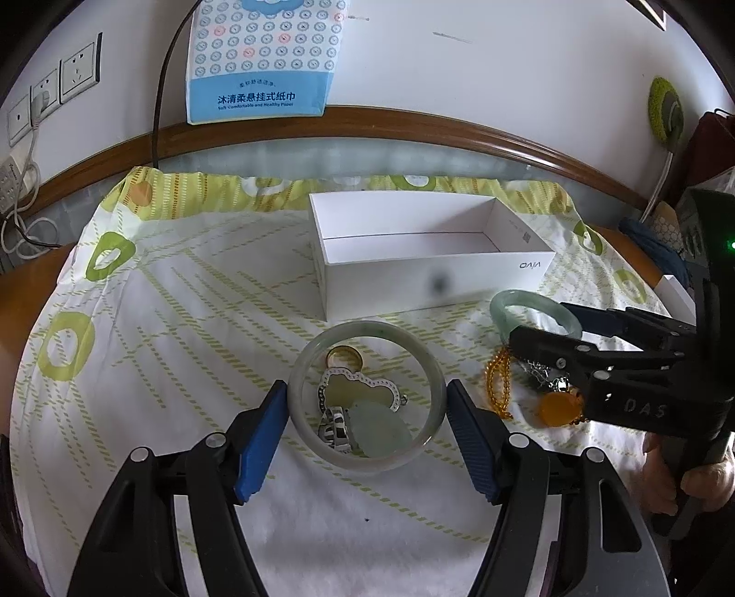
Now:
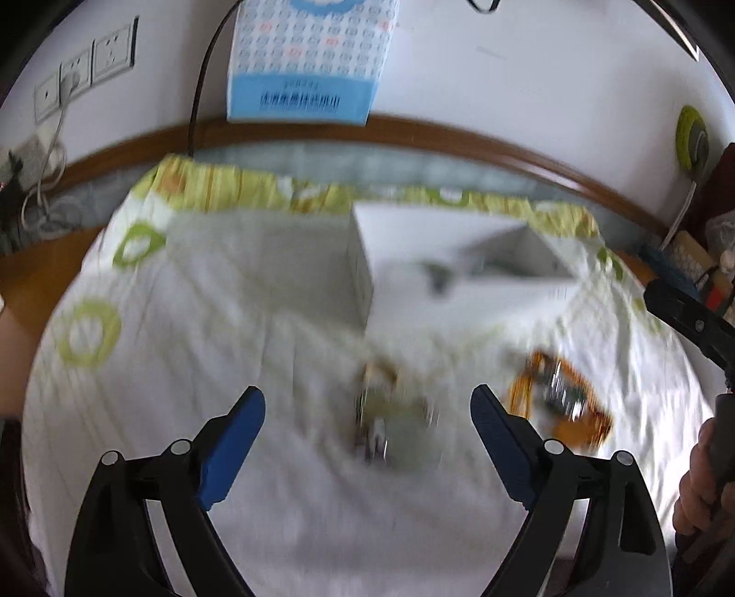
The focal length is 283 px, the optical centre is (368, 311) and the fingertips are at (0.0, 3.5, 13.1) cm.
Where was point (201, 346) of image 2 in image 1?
[168, 348]
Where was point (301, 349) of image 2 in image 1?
[263, 342]
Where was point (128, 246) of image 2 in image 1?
[99, 258]
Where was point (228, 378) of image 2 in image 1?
[194, 377]
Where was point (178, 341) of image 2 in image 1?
[147, 345]
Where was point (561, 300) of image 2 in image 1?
[536, 274]
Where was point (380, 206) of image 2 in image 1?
[337, 193]
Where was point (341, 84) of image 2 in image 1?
[296, 79]
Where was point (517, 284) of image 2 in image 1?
[487, 261]
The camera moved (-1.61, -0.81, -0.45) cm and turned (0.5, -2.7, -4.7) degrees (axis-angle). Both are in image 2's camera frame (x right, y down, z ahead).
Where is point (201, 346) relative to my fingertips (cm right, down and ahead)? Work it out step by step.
Same point in image 1: (168, 348)
Lens distortion: too large to triangulate
Depth ≈ 15.8 cm
Right of the camera ≈ -10.7 cm
Down from the camera ≈ 2.3 cm
Offset = (right, down, depth) - fingertips = (-10.7, 2.3, 15.8) - (0.0, 3.5, 13.1) = (-10.7, -1.2, 2.7) cm
Between the fingers? no
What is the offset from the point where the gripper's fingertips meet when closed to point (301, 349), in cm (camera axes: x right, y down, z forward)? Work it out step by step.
Same point in image 1: (263, 342)
Lens distortion: too large to triangulate
Depth ≈ 17.1 cm
Right of the camera = (x - centre x) * depth / focal length = (301 - 368) * 17.1 / 283 = -4.0 cm
Down from the camera = (y - centre y) * depth / focal length = (349 - 311) * 17.1 / 283 = 2.3 cm
Offset = (right, down, depth) - fingertips = (-4.0, 2.3, 17.1) - (0.0, 3.5, 13.1) = (-4.0, -1.2, 4.0) cm
Between the fingers? no
